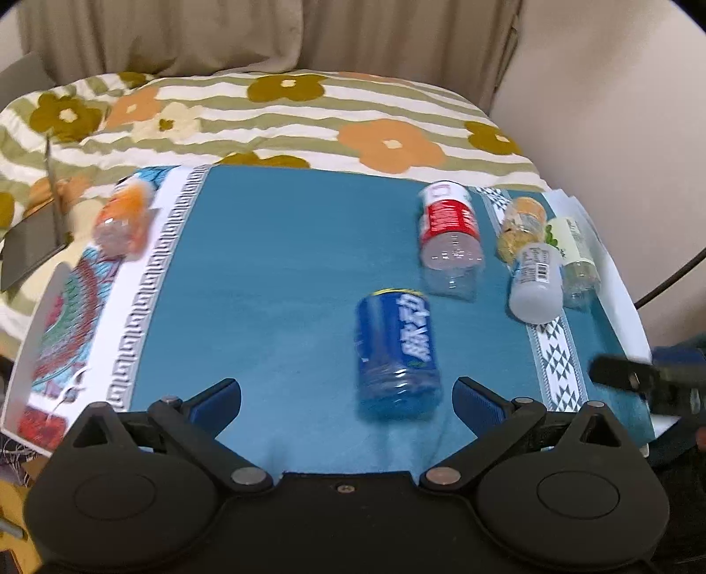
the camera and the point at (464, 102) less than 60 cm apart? no
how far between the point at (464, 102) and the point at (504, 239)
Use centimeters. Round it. 109
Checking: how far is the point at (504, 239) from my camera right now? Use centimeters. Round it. 35
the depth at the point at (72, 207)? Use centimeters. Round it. 58
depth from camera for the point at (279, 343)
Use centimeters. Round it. 28
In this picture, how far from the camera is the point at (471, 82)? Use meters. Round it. 1.18
